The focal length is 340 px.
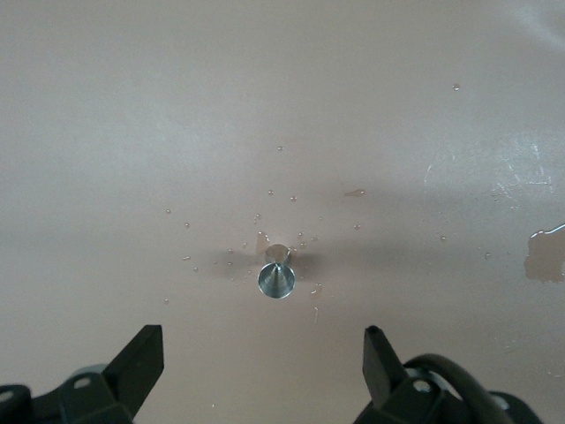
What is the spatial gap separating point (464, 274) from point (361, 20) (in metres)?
0.431

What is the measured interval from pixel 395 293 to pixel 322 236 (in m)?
0.156

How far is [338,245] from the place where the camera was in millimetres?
550

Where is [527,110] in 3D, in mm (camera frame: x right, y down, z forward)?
(376, -163, 526)

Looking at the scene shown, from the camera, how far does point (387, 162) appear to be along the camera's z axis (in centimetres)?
53.3

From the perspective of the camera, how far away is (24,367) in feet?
1.863

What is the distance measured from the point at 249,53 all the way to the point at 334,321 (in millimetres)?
442

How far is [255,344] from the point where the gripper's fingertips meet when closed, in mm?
437

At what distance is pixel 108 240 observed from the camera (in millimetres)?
541

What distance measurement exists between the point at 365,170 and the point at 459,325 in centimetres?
30.9

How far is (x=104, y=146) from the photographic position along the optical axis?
51.9 cm

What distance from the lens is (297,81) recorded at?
51.3 centimetres

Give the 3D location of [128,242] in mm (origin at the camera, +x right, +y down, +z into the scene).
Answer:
(-249, 43, 542)

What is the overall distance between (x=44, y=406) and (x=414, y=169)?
52.9 centimetres

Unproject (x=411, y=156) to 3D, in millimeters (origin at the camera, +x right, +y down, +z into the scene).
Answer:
(197, -92, 532)

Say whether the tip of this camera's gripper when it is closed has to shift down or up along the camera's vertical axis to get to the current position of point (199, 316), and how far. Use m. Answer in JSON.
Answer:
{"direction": "down", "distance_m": 0.104}

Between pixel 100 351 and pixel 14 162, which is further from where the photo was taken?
pixel 100 351

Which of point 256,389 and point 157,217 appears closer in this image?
point 157,217

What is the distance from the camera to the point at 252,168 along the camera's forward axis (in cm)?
53.0

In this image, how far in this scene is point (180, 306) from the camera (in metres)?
0.559

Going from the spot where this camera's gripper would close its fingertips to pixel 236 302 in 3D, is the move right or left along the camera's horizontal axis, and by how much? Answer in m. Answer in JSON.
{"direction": "left", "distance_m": 0.070}

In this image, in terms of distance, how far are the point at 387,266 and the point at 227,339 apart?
0.292m

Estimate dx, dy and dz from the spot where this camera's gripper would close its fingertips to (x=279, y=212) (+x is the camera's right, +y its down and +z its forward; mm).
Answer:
(1, -67, 376)

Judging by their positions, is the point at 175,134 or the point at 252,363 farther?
the point at 252,363

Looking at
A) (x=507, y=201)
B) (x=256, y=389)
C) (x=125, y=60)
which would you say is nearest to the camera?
(x=125, y=60)

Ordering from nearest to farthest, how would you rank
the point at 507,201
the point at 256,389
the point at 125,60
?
the point at 125,60
the point at 507,201
the point at 256,389

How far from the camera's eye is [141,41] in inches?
19.69
